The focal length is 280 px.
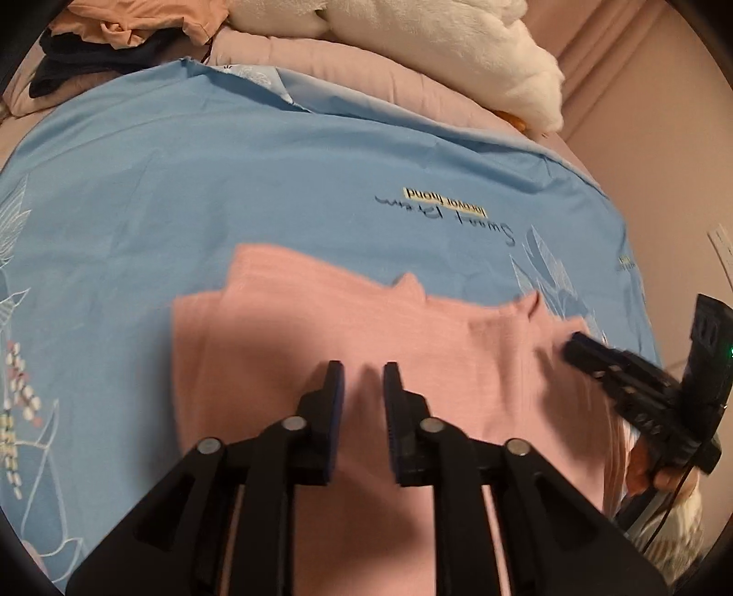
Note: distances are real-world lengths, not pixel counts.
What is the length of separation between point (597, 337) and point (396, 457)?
37.2 cm

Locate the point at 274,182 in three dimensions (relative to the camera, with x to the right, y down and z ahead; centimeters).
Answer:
(-7.0, -8.8, 19.1)

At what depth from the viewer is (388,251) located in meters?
0.204

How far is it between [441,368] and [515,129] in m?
0.416

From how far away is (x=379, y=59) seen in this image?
10.45 inches

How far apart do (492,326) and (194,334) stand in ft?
0.604

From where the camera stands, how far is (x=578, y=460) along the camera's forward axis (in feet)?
0.515

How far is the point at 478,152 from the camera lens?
0.312m

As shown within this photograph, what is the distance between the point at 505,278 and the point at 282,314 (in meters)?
0.213

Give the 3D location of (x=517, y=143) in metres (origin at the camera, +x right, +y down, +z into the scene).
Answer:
(0.220, -0.229, 0.325)

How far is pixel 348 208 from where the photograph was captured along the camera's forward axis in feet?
0.686

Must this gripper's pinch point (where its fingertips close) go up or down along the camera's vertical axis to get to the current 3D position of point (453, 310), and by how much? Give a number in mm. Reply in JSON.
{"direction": "up", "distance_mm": 28}

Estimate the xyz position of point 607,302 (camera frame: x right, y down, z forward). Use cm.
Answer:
(41.5, 0.4, 35.6)

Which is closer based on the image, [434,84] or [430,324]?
[430,324]

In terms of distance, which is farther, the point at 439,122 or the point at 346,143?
the point at 439,122

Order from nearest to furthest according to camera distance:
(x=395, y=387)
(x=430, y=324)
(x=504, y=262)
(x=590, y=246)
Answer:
(x=395, y=387) → (x=430, y=324) → (x=504, y=262) → (x=590, y=246)

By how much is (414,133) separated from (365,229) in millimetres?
146

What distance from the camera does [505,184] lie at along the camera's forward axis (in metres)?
0.339

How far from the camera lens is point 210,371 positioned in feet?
0.343

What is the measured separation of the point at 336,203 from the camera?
0.207 m

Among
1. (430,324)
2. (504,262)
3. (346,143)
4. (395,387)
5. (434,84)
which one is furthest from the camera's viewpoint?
(434,84)

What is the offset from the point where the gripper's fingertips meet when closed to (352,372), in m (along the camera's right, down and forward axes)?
(-0.007, 0.000, 0.001)

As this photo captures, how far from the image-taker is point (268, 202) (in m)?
0.181

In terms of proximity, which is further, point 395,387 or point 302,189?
point 302,189

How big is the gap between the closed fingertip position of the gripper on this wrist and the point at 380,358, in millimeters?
16

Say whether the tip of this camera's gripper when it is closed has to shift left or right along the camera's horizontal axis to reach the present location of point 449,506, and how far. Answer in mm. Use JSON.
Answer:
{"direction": "right", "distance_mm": 18}

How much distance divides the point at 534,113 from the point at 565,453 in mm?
509
